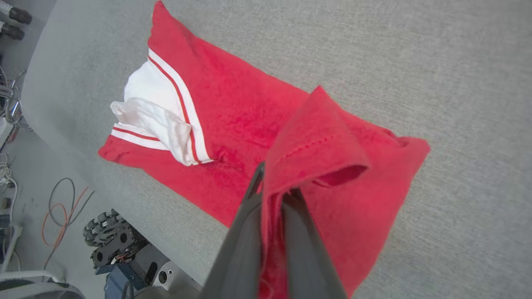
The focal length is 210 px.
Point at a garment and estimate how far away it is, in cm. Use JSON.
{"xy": [213, 117], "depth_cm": 19.8}
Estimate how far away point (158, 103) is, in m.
0.214
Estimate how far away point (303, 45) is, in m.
0.190
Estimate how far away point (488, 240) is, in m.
0.131
